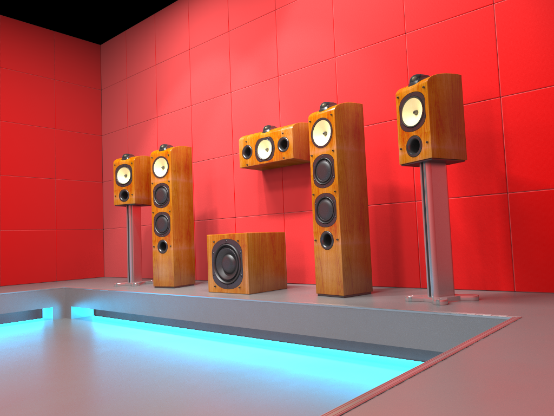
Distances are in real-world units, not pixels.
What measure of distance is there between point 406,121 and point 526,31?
0.82m

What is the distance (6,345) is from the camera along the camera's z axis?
2.86 metres

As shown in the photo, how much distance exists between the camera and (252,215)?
143 inches

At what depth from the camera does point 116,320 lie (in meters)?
3.66

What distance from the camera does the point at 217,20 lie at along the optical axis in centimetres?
396

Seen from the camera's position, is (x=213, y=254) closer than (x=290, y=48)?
Yes

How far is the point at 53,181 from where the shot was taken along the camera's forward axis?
4712 mm

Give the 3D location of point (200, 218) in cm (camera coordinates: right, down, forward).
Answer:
(-64, 9, 403)

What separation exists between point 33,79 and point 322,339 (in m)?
3.88

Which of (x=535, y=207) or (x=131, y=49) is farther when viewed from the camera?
(x=131, y=49)

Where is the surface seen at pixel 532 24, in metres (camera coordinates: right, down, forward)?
(1.28, -0.92, 2.40)

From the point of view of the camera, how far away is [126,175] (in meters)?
3.84

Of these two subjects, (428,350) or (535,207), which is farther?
(535,207)

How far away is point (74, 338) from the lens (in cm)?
300

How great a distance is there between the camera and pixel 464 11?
2.62 meters

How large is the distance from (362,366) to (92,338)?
1766 mm

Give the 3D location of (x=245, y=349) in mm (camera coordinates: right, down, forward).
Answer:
(-162, 734, 2498)

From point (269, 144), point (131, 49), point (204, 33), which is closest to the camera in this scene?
point (269, 144)

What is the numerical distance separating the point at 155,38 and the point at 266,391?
3.75 m

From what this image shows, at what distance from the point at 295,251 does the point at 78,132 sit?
290 centimetres

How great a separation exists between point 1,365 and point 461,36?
2930mm

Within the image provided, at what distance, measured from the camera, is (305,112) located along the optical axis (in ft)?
10.9

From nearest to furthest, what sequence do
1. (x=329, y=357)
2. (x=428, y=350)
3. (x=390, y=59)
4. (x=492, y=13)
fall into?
(x=428, y=350) → (x=329, y=357) → (x=492, y=13) → (x=390, y=59)
